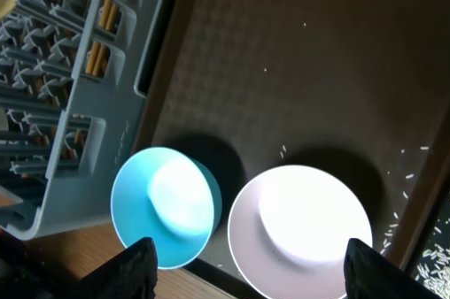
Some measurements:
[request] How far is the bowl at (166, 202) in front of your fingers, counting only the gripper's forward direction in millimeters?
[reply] The bowl at (166, 202): 207 mm.
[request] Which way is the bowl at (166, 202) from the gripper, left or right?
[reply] Should be left.
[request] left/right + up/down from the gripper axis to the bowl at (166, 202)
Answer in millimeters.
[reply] It's 94 mm to the left and 112 mm down in the gripper's frame.
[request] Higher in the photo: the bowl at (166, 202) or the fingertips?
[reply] The bowl at (166, 202) is higher in the photo.
